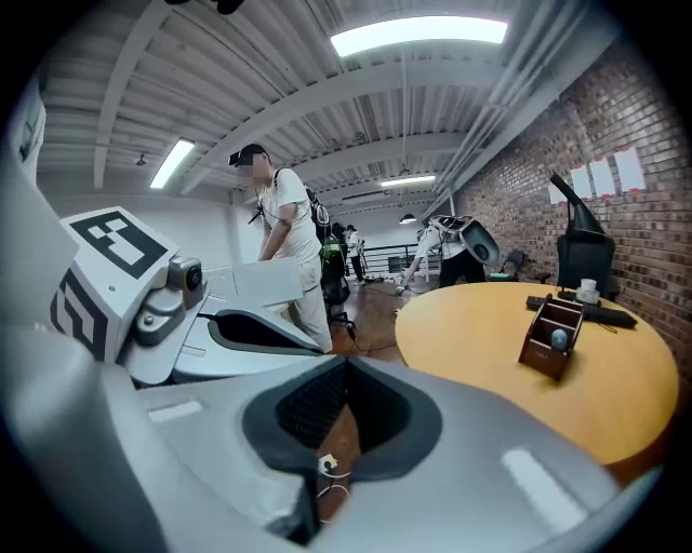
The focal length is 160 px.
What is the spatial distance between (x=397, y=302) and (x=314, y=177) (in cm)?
307.3

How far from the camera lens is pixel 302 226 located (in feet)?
3.22

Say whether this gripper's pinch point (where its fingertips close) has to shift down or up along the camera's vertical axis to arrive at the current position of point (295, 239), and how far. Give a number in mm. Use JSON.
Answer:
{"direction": "up", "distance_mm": 273}

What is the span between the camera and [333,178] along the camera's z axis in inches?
162.35

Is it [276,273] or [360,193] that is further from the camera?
[360,193]

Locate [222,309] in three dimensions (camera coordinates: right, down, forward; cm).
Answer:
(-10.6, 2.9, 11.4)

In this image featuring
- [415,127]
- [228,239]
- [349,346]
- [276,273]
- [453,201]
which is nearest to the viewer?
[276,273]

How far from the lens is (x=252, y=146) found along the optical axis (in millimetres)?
797

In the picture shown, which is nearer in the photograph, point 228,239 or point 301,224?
point 301,224

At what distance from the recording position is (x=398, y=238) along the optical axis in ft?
16.16

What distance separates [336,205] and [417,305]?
5192mm

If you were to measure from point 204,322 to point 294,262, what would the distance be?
0.88 metres

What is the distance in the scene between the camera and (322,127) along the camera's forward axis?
6.954ft

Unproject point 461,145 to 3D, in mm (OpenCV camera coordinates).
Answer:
(1958, -2263, 2067)

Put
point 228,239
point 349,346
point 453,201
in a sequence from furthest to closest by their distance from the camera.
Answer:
point 453,201
point 228,239
point 349,346

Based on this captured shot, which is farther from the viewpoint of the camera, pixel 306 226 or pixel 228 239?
pixel 228 239

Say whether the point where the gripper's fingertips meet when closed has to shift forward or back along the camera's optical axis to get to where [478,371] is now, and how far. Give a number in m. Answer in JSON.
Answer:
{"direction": "forward", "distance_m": 0.153}

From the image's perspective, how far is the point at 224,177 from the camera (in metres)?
2.83

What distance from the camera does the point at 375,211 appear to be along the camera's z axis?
495.9 centimetres

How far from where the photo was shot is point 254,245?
4.23 metres

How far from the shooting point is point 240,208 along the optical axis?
373.8cm

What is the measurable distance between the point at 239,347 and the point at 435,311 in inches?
25.59

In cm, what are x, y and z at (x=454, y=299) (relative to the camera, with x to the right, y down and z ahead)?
(48.6, 11.7, 67.3)

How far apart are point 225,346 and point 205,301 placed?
0.05 meters

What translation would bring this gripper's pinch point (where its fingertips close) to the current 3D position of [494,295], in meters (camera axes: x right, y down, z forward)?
(0.699, 0.047, 0.515)

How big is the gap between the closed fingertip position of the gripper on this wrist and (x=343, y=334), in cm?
201.3

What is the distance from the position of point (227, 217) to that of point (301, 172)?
2267mm
